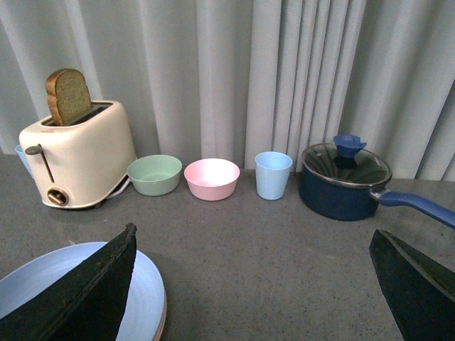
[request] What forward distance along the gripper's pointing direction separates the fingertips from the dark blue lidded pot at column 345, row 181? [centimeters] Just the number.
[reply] 34.6
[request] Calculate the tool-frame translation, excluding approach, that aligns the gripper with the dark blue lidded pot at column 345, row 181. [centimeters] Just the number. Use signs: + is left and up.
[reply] (-19.6, -18.9)
